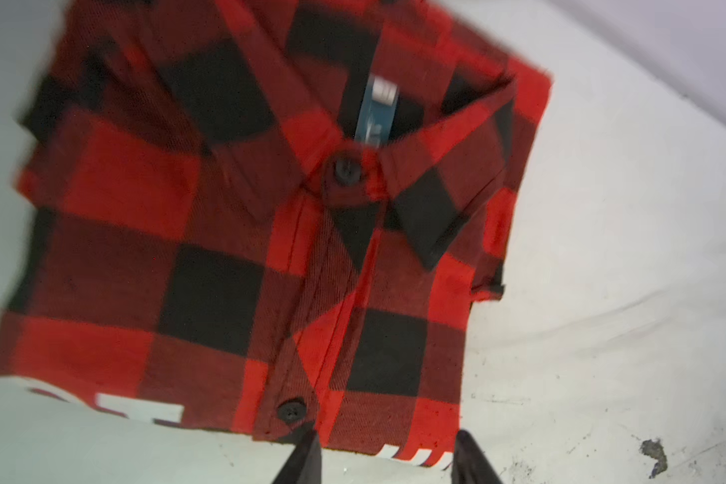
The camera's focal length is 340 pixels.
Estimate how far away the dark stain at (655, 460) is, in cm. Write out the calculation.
Actual span ≈ 2.7 cm
Edge pixels: (648, 439), (660, 473)
Apparent span = √((660 − 648)² + (473 − 439)²) = 36 px
Depth = focal length × actual span / apparent span = 340 × 2.7 / 36 = 25.5 cm
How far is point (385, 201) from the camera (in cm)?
15.5
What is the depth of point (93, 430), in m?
0.16
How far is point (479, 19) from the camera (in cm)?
22.9
